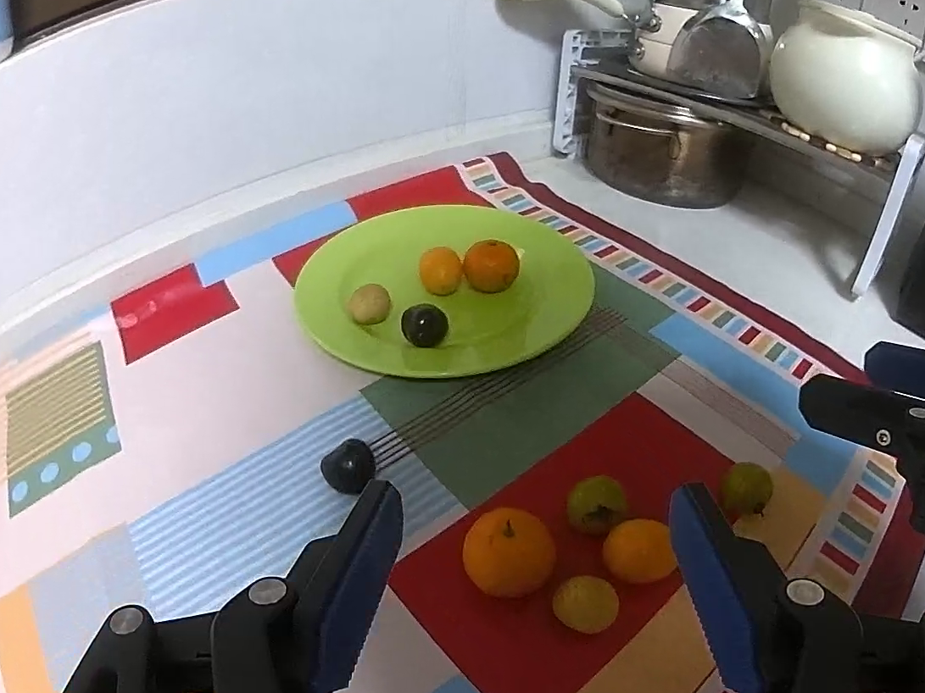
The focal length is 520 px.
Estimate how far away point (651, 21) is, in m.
0.46
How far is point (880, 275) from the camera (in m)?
0.48
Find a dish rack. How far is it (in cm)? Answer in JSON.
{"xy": [591, 55], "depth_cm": 53.9}
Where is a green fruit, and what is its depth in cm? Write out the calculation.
Position in the image: (595, 502)
Edge pixels: (566, 505), (626, 505)
Apparent size = 626 - 566 = 60 px
Actual size ≈ 2.8 cm
Depth = focal length * actual size / apparent size = 520 * 2.8 / 60 = 24.3 cm
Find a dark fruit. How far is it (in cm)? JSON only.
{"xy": [351, 464], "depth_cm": 24.1}
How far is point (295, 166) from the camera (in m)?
0.42
